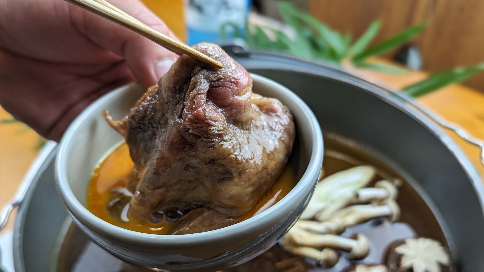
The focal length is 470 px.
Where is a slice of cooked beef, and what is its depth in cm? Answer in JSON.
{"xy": [204, 143], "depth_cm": 20.9}
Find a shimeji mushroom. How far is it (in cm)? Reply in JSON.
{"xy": [330, 242], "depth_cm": 27.7}
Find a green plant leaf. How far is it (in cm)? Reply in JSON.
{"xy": [390, 42], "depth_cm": 51.1}
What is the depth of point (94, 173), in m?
0.264
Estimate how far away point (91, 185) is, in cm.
25.7
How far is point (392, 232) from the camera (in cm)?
28.5
